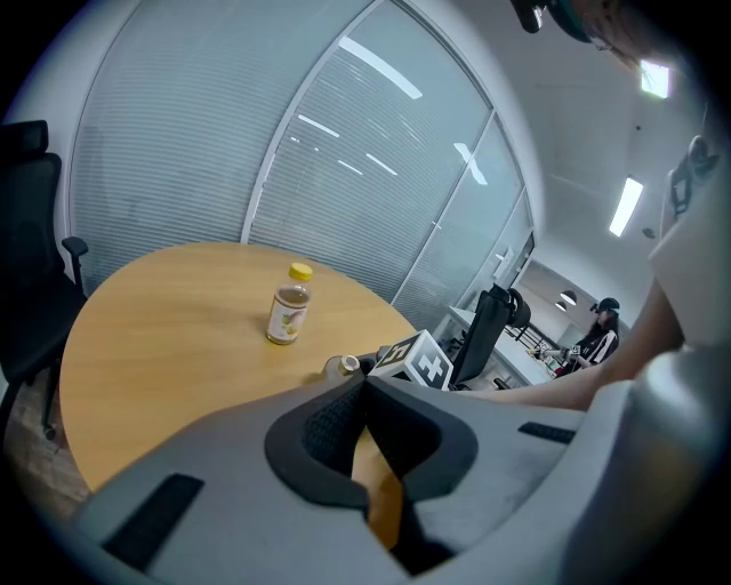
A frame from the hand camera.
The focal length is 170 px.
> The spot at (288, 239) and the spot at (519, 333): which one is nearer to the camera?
the spot at (288, 239)
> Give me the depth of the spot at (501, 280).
2.39 meters
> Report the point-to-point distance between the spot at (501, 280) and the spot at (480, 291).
0.69 meters
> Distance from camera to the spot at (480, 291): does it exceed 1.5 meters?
yes
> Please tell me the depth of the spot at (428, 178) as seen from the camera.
0.95 meters
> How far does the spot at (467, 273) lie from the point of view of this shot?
1.74 meters
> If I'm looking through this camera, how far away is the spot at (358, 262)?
1.07 meters
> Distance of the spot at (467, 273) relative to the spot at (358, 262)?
1.36 meters
